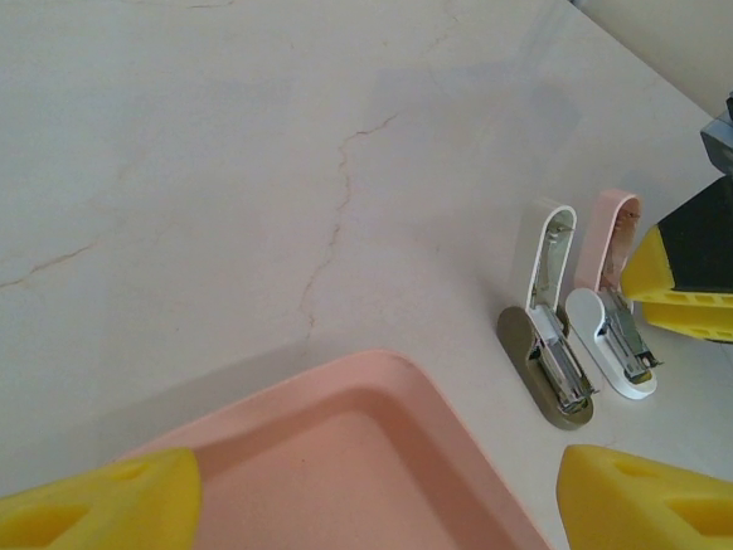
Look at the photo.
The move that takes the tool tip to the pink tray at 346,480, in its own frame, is 1.2 centimetres left, 8.3 centimetres down and 7.5 centimetres forward.
